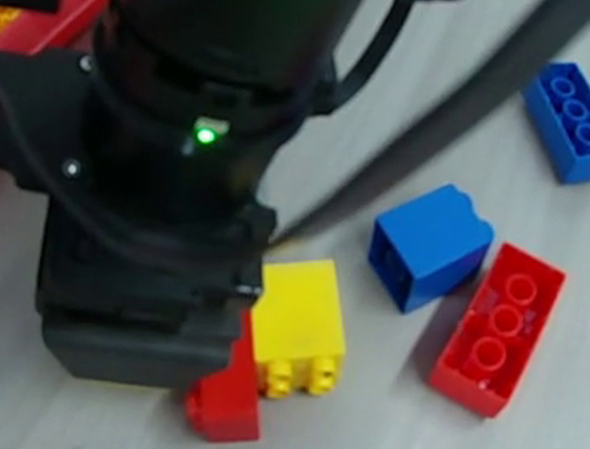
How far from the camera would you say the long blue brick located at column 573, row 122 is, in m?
0.309 m
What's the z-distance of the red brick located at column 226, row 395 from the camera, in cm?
22.4 cm
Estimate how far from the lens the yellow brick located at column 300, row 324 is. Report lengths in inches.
9.4 in
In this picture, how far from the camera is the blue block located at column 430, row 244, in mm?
258 mm
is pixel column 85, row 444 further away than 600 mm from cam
Nope
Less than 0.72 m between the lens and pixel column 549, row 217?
Yep
